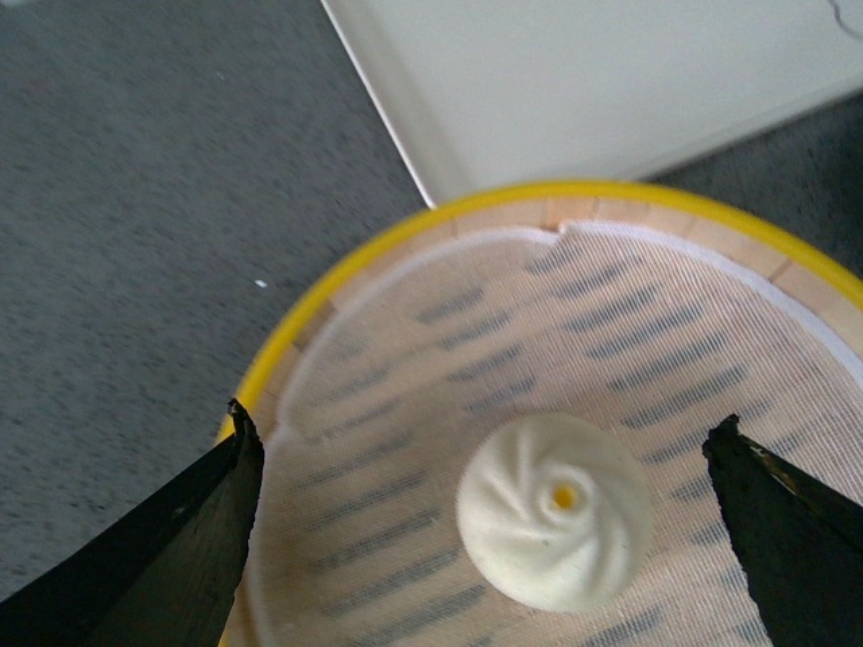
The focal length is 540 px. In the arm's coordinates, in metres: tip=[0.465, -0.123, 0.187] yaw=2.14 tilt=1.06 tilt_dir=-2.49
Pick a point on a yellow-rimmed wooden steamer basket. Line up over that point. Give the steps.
Yellow-rimmed wooden steamer basket: pixel (651, 313)
Spot straight below the gripper: (488, 512)
Gap right in the picture ≈ 0.063 m
Gap up in the picture ≈ 0.075 m
Picture right, in the arm's axes = (cos(yaw), sin(yaw)) = (cos(2.14), sin(2.14)) = (-0.539, 0.842)
Picture up, in the arm's axes = (-sin(yaw), cos(yaw)) = (-0.842, -0.539)
Move = gap right · picture right + gap up · picture up = 0.063 · (-0.539, 0.842) + 0.075 · (-0.842, -0.539) = (-0.097, 0.013) m
Target = tip + move = (0.465, -0.123) + (-0.097, 0.013) = (0.368, -0.110) m
Length of the move = √((-0.097)² + 0.013²) = 0.098 m
Lined up before the move (within 0.02 m)? 0.098 ≥ 0.02, so no
